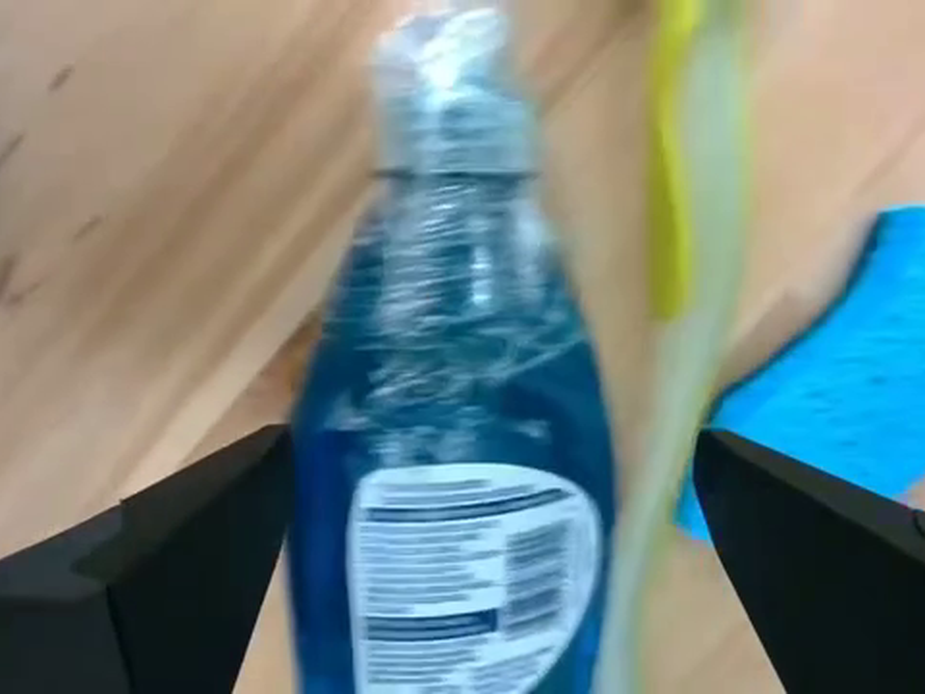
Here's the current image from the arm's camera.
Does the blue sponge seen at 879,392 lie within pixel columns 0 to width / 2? no
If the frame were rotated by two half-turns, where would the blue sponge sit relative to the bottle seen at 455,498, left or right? right
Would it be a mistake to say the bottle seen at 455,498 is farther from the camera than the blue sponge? yes
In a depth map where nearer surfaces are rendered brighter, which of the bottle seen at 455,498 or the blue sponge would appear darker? the blue sponge
